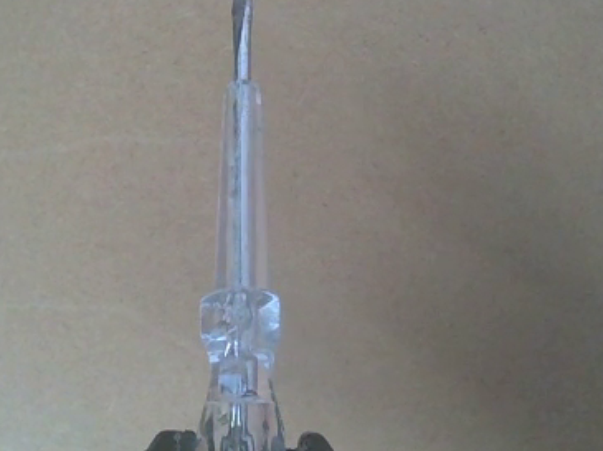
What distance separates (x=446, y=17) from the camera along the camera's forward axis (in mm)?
181

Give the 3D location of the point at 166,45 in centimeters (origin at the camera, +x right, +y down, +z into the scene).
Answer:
(-4.1, -5.5, 19.6)

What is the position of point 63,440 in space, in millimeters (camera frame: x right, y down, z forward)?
(-68, 62, 179)

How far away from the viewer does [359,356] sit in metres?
0.171

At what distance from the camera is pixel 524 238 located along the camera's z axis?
17.0 cm

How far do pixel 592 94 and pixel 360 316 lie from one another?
8.1cm

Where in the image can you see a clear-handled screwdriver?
(237, 243)

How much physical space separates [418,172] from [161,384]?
0.091 m

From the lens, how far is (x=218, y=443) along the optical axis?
0.283ft

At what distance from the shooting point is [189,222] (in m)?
0.185

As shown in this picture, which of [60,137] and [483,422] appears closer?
[483,422]

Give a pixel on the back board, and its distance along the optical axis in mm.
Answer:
(506, 177), 172 mm

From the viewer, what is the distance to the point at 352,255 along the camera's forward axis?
17.5cm

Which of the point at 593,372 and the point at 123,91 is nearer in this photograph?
the point at 593,372

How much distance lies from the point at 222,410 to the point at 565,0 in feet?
0.480

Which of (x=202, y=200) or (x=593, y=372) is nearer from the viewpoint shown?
(x=593, y=372)

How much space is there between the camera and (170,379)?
177 mm

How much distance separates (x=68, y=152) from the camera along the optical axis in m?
0.195

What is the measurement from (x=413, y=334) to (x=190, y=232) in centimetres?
6.7
